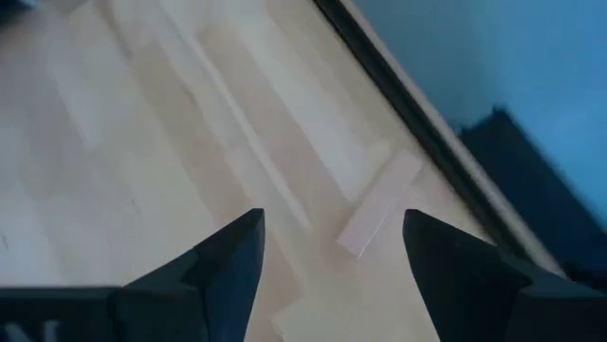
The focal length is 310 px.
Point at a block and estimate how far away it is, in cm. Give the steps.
Position in the image: (380, 203)
Endpoints: (348, 252), (412, 155)
Span in the image = √((412 - 348)² + (252 - 155)²) = 116 px
Physical span ≈ 13.1 cm
Distance = focal length · physical span / span in the image = 310 · 13.1 / 116 = 35.0 cm
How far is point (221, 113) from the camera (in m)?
0.376
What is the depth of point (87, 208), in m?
0.373
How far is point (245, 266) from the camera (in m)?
0.083
